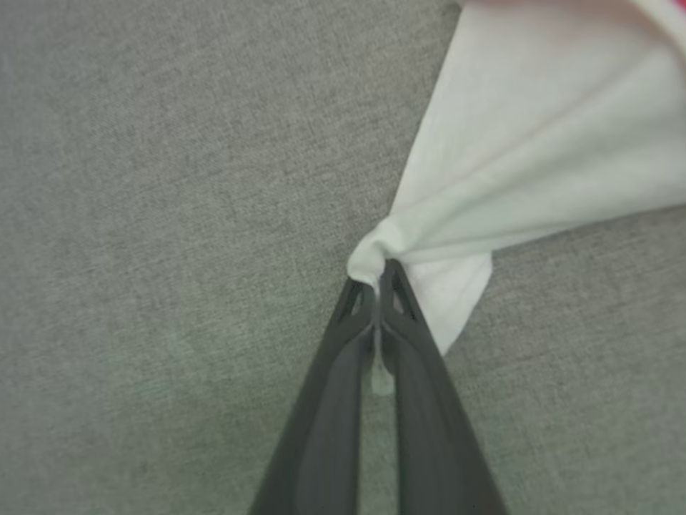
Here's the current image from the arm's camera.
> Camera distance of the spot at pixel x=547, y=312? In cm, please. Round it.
9cm.
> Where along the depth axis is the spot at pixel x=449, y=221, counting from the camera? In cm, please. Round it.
9cm.
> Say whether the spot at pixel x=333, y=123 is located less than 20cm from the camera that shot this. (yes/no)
Yes.
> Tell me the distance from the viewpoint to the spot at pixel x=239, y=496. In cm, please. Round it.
11cm.
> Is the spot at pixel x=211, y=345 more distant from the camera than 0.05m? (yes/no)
Yes.
